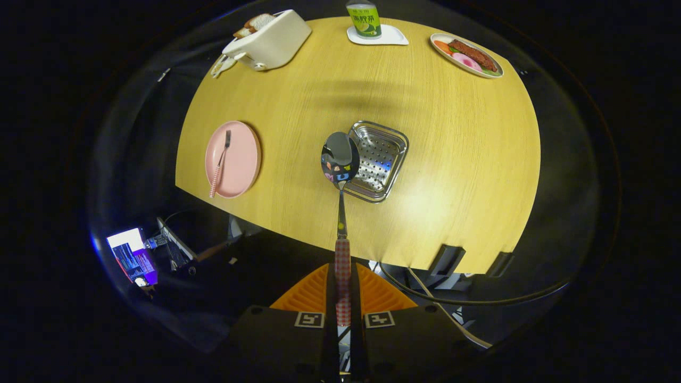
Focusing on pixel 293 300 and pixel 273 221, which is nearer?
pixel 293 300

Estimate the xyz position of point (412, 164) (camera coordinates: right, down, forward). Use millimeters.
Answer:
(116, -68, 282)

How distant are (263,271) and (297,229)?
17.7cm

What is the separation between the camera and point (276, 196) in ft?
1.180

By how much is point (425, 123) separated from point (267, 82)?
15.20 inches

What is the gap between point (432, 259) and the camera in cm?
30.9

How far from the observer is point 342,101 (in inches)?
11.27

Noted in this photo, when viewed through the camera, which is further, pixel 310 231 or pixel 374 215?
pixel 310 231

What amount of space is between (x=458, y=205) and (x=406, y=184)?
0.366 ft

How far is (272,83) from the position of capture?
310mm

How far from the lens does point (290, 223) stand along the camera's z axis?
36.7 centimetres

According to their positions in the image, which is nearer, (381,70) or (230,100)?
(381,70)

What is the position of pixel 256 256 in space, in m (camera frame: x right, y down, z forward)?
(-0.259, 0.194, 0.440)

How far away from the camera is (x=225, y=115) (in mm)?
351

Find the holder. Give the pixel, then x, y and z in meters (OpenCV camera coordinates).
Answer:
(381,160), at (0.061, -0.074, 0.283)

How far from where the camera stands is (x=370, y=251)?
13.27 inches

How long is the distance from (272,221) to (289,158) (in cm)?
16.7

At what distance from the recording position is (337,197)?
1.079 feet
